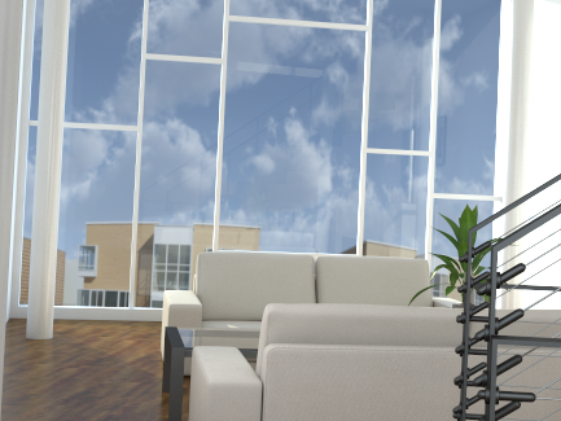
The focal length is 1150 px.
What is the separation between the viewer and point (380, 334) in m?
3.52

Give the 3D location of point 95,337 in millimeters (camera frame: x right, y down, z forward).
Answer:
(-1082, 739, 6833)

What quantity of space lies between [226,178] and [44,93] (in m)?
1.64

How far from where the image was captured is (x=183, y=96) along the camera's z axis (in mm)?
7813

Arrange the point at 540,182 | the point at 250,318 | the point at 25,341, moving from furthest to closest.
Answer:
the point at 540,182, the point at 25,341, the point at 250,318

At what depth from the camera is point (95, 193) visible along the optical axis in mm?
7737

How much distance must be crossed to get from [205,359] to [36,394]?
4.74 ft

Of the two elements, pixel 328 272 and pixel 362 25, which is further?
pixel 362 25

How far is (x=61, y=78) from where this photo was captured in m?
6.66

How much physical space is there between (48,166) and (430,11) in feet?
9.92

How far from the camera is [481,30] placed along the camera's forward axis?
26.7 feet

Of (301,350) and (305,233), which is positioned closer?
(301,350)

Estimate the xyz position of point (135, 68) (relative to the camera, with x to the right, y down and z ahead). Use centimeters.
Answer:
(-98, -96, 776)

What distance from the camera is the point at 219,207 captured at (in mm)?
7841

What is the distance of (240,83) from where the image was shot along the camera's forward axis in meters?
7.87

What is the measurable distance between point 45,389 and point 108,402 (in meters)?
0.39

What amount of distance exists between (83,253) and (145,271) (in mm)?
429

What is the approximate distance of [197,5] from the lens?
781 centimetres

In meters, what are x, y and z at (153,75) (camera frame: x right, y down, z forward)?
(-0.86, -0.91, 7.78)

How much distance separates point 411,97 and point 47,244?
2.84 metres

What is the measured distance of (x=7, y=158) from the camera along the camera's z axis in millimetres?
2650

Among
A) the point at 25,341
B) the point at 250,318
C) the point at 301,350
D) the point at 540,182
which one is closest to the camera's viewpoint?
the point at 301,350
